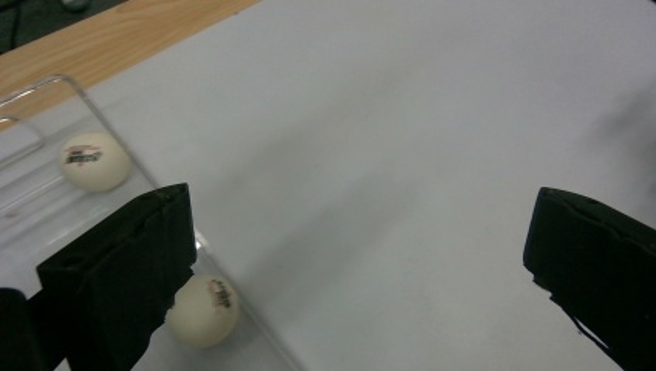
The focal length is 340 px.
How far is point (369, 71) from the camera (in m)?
0.309
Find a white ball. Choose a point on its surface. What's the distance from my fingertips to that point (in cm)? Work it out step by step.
Where the fingertips would meet: at (356, 207), depth ≈ 11.4 cm
White ball: at (95, 158), depth ≈ 21.0 cm
Forward = object depth - fingertip depth = 21.0 - 11.4 = 9.6 cm
Right of the fingertips ≈ -15.7 cm
Down from the fingertips ≈ -2.5 cm
Distance = √(forward² + right² + down²) = √(9.6² + (-15.7)² + (-2.5)²) = 18.6 cm
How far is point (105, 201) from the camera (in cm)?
23.8
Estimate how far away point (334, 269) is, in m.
0.237
